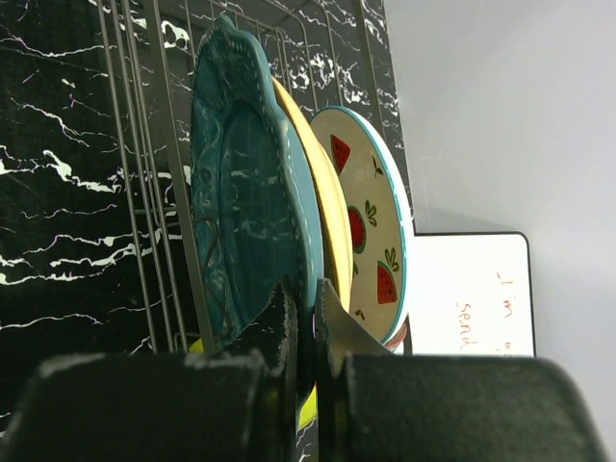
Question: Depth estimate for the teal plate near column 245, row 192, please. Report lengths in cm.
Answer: 17.9 centimetres

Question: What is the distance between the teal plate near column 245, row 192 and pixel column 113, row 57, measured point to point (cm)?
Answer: 20.6 centimetres

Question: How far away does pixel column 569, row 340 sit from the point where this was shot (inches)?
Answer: 24.4 inches

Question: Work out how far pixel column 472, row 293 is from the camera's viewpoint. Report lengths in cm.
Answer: 58.9 centimetres

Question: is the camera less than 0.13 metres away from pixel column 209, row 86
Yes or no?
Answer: no

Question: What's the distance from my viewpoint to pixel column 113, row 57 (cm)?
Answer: 29.1 centimetres

